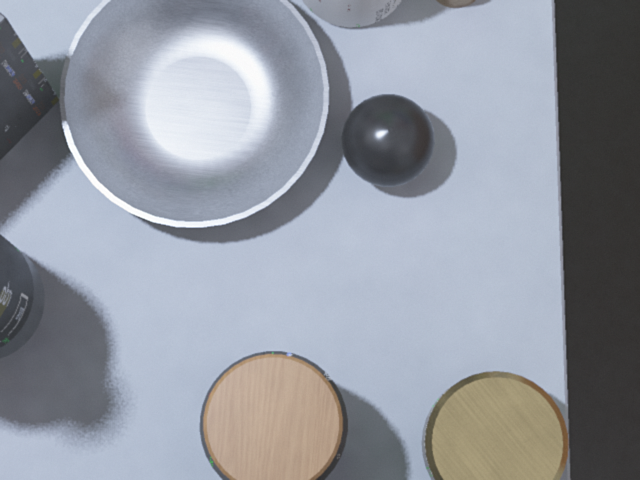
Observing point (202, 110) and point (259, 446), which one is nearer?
point (259, 446)

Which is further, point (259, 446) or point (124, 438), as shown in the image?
point (124, 438)

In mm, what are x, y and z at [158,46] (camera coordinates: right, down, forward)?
(-101, -121, 1011)

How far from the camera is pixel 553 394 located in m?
0.985

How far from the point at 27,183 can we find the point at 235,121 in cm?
13.5

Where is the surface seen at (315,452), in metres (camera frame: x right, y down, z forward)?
(-0.002, 0.116, 0.879)

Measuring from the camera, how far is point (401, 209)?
3.286 feet

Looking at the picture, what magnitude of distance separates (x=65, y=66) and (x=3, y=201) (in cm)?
9.6

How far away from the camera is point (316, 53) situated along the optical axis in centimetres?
97.6

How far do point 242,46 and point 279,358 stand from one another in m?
0.226

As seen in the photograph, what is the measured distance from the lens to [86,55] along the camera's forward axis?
98.7 cm

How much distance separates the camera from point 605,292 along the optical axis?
5.858 feet

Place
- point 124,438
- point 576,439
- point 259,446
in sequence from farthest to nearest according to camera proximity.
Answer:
point 576,439 > point 124,438 > point 259,446

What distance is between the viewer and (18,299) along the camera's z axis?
0.908 metres

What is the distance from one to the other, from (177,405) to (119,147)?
6.42 inches

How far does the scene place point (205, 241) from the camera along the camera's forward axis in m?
0.998

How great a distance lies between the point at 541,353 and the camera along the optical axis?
989 millimetres
